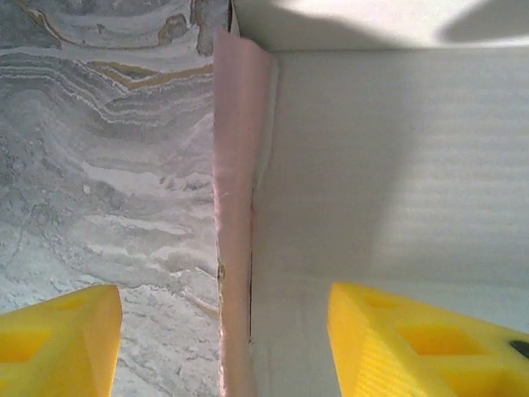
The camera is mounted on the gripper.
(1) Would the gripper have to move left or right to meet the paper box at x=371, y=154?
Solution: Right.
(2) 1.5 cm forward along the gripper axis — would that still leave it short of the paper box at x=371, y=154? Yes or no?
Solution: Yes.
